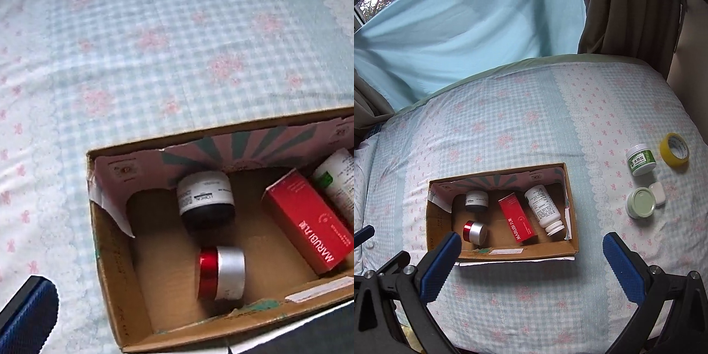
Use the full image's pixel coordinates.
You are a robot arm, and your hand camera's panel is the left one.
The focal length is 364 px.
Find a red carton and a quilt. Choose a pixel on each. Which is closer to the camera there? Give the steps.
Red carton: pixel (309, 224), depth ≈ 34.6 cm
Quilt: pixel (35, 83), depth ≈ 43.8 cm
Compare the depths: 34.6 < 43.8
Answer: red carton
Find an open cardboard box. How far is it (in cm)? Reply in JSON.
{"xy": [116, 287], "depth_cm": 27.9}
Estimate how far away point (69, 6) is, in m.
0.490
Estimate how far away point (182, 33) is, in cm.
47.1
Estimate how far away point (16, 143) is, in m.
0.407
